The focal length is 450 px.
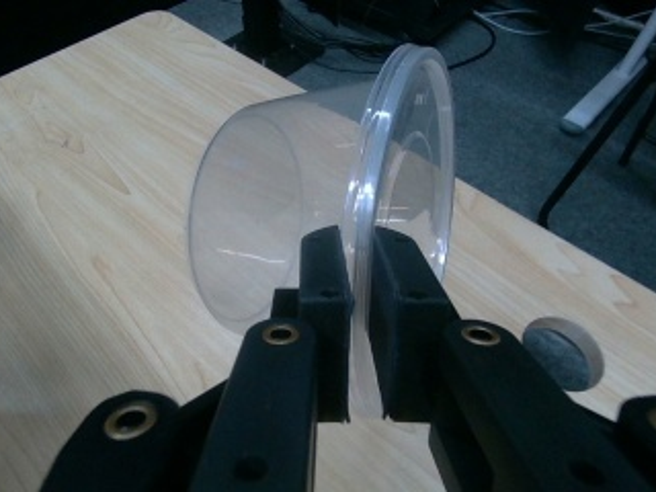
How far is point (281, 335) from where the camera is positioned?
7.3 centimetres

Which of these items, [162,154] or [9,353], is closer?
[9,353]

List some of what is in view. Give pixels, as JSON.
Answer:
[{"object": "clear plastic cup", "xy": [326, 206]}]

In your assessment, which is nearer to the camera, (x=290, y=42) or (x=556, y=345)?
(x=556, y=345)

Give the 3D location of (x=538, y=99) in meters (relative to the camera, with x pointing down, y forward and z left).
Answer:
(-0.463, 1.429, -0.661)

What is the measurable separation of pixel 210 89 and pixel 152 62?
0.081 metres

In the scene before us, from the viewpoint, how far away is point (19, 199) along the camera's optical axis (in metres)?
0.347

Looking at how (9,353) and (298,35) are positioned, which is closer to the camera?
(9,353)

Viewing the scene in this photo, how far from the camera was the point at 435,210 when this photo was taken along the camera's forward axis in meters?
0.197

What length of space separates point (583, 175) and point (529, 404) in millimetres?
1388

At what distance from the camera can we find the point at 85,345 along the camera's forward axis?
28.0cm

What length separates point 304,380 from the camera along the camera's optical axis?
0.061 metres

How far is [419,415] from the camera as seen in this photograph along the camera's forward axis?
0.265 ft

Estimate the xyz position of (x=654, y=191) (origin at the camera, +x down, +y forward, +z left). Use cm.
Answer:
(-14.6, 122.3, -87.3)

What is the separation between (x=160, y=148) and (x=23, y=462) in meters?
0.254

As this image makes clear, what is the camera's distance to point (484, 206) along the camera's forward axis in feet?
1.183

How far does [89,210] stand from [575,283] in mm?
368

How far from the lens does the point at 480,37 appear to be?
1.616 metres
